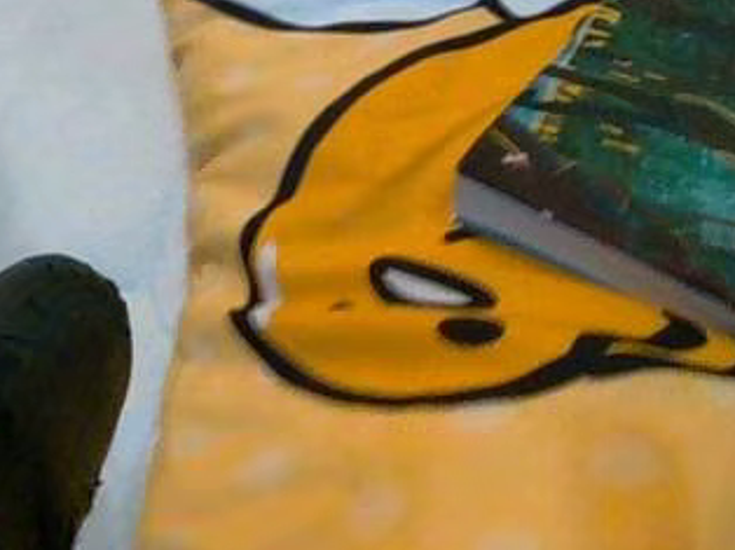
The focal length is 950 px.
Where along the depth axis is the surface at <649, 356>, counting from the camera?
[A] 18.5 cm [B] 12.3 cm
[A]
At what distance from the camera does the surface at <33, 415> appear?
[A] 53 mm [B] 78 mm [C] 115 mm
[B]
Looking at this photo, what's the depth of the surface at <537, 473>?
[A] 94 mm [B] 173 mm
[B]
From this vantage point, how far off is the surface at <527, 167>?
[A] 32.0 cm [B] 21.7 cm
[B]
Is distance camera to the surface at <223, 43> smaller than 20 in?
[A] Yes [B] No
[A]
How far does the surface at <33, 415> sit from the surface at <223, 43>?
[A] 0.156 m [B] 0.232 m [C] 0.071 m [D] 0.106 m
[B]
